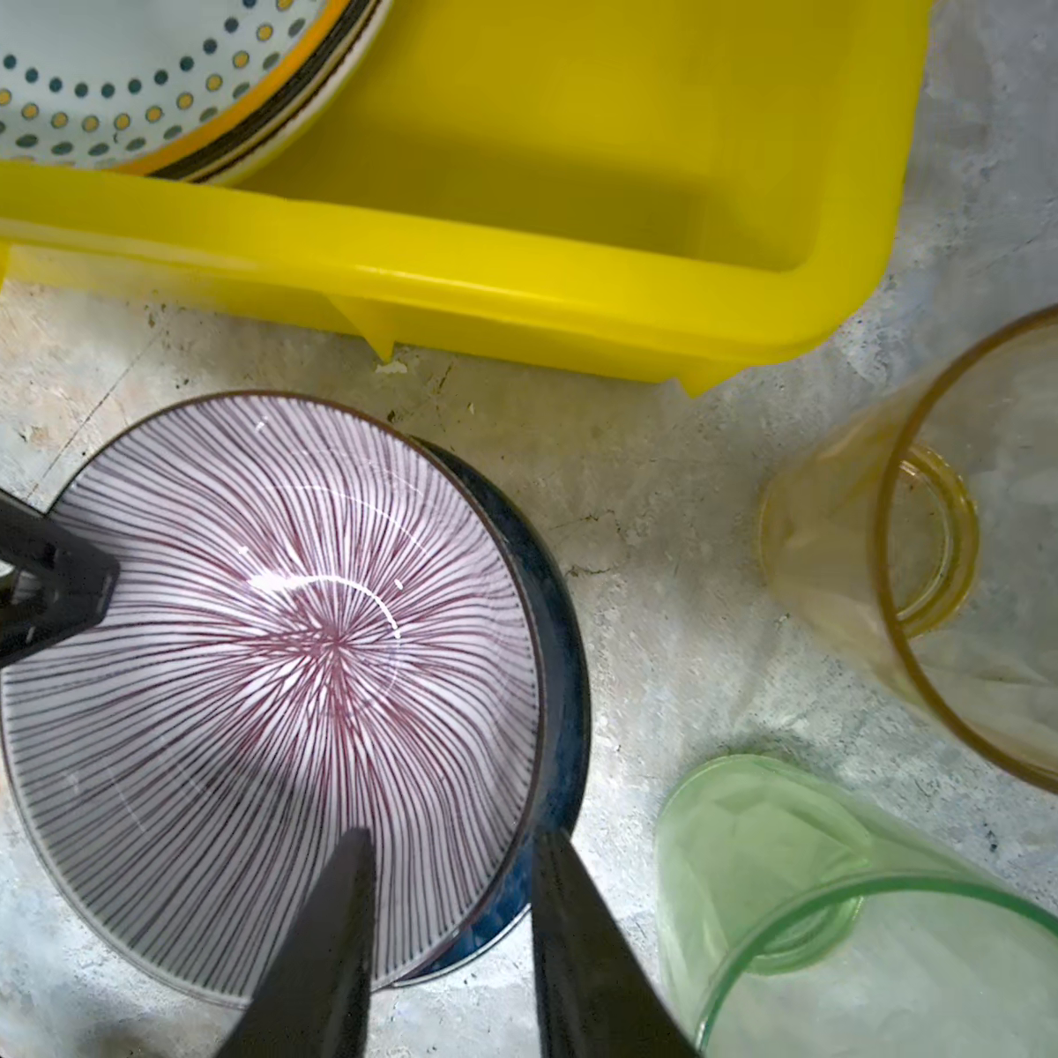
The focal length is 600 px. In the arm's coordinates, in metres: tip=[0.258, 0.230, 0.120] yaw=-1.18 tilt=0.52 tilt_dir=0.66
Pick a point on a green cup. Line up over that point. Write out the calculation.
Green cup: at (845, 942)
Where the gripper would land: (469, 767)
Offset right in the image ≈ 0.112 m
Offset up in the image ≈ -0.072 m
Image right, in the arm's axes = (cos(yaw), sin(yaw)) = (cos(-1.18), sin(-1.18)) = (0.381, -0.925)
Image up, in the arm's axes = (-sin(yaw), cos(yaw)) = (0.925, 0.381)
Move = offset right × image right + offset up × image up = 0.112 × (0.381, -0.925) + (-0.072) × (0.925, 0.381) = (-0.024, -0.131) m
New position = tip + move = (0.258, 0.230) + (-0.024, -0.131) = (0.234, 0.099) m
Length of the move = √((-0.024)² + (-0.131)²) = 0.133 m
Lined up already (within 0.02 m)? 0.133 ≥ 0.02, so no
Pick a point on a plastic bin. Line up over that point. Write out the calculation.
Plastic bin: at (581, 185)
Where the gripper would land: (469, 767)
Offset right in the image ≈ 0.031 m
Offset up in the image ≈ 0.158 m
Image right, in the arm's axes = (cos(yaw), sin(yaw)) = (cos(-1.18), sin(-1.18)) = (0.381, -0.925)
Image up, in the arm's axes = (-sin(yaw), cos(yaw)) = (0.925, 0.381)
Move = offset right × image right + offset up × image up = 0.031 × (0.381, -0.925) + 0.158 × (0.925, 0.381) = (0.158, 0.032) m
New position = tip + move = (0.258, 0.230) + (0.158, 0.032) = (0.416, 0.262) m
Length of the move = √(0.158² + 0.032²) = 0.161 m
Lined up already (within 0.02 m)? 0.161 ≥ 0.02, so no
